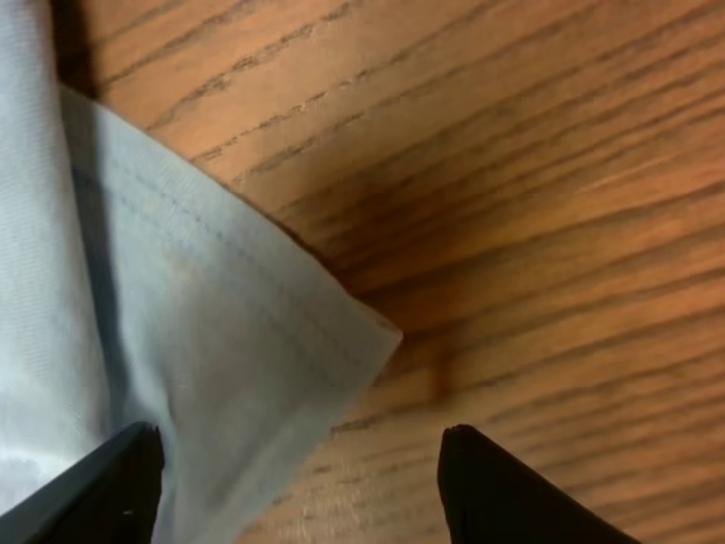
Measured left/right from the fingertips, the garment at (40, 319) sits 57 millimetres left.
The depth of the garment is 107 millimetres.
